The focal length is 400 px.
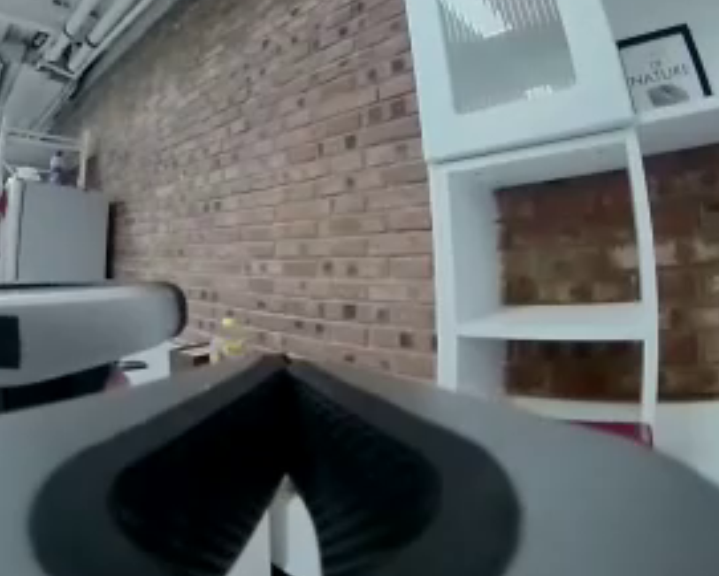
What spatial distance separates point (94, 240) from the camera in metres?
1.884

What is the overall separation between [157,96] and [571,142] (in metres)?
1.942

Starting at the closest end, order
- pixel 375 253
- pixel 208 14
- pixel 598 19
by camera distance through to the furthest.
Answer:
pixel 598 19
pixel 375 253
pixel 208 14

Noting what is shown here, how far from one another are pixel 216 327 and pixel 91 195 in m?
1.152

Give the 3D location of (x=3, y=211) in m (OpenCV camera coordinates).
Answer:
(-1.841, -0.292, 1.605)

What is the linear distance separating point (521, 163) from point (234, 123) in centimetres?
114.1

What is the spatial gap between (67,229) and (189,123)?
921 millimetres

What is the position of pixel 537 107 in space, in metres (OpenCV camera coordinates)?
(0.246, -0.227, 0.486)

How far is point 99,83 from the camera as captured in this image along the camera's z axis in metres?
2.250

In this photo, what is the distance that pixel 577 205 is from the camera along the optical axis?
754 mm

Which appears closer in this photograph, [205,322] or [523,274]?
[523,274]

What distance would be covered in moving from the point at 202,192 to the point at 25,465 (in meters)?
1.588

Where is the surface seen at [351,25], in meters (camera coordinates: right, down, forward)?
(-0.006, -0.757, 1.006)

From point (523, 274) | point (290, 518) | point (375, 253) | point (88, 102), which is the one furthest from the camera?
point (88, 102)

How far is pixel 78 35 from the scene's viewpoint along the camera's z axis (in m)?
1.771

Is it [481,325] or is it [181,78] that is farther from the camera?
[181,78]

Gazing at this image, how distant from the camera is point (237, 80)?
132.5 cm

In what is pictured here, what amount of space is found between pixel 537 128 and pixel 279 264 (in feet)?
2.998

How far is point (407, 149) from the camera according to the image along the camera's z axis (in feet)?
3.148

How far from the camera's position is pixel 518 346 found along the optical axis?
85.6 cm

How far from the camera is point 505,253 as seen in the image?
2.793 ft

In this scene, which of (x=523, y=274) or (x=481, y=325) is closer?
(x=481, y=325)

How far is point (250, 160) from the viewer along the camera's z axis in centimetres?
130.1
